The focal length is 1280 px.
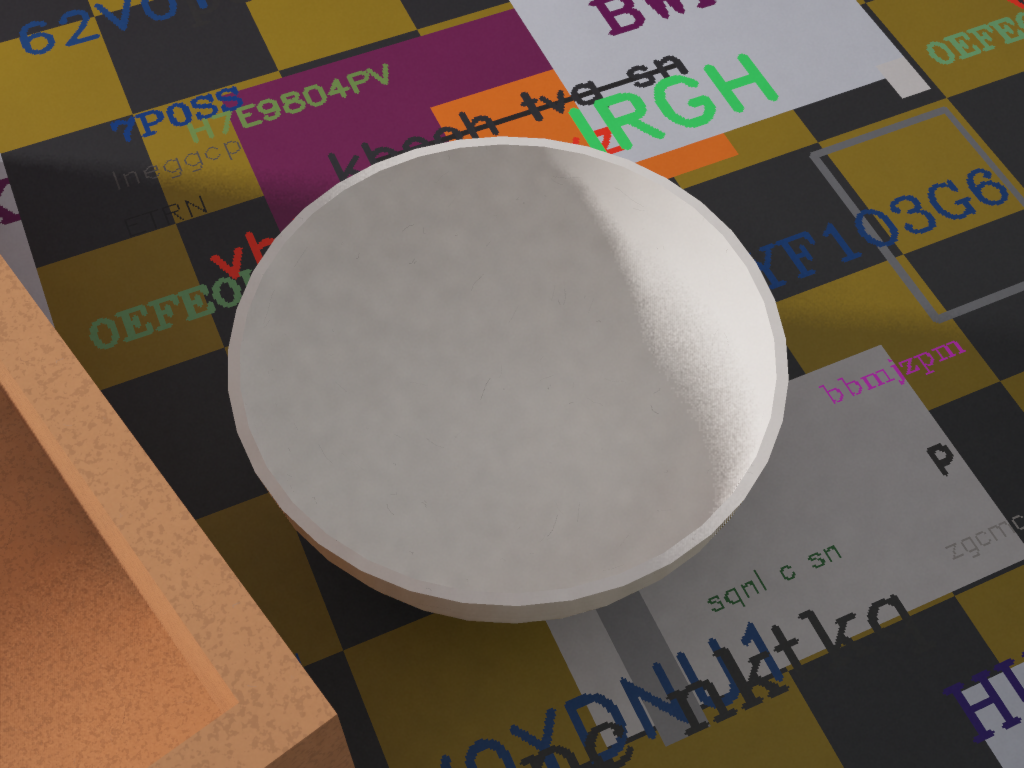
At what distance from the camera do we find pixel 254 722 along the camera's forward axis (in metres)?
0.210

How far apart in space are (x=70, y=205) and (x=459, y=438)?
0.520ft

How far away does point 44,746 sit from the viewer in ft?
1.064

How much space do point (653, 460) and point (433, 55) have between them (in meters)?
0.184

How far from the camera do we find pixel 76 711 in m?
0.329

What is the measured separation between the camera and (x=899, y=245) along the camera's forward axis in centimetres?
41.7

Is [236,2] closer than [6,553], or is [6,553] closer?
[6,553]

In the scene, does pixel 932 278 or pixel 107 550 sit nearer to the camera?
pixel 107 550

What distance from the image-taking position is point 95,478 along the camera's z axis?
234 millimetres

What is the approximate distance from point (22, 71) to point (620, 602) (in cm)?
28.6

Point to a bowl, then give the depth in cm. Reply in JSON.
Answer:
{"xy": [507, 377], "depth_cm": 38.4}

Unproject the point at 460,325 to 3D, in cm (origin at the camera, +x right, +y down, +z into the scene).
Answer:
(-1.6, -1.8, 38.6)

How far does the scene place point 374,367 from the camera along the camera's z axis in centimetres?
37.5

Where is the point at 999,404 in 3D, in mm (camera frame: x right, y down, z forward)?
(147, 6, 385)

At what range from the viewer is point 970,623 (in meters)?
0.348

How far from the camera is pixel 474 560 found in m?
0.350

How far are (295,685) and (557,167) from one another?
193 millimetres
